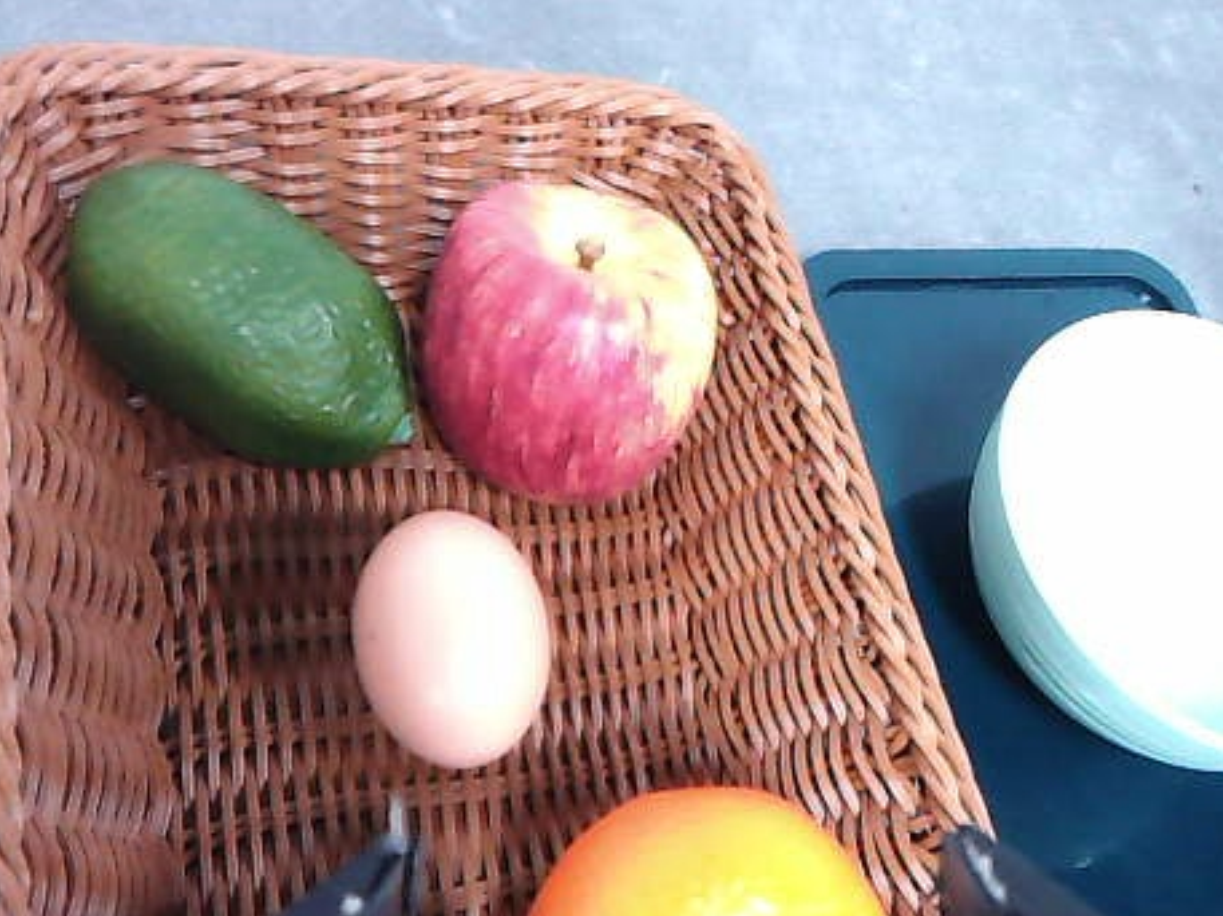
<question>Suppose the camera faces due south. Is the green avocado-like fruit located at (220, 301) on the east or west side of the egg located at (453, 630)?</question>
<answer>east</answer>
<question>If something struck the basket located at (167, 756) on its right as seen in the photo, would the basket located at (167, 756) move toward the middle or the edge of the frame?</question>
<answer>the edge</answer>
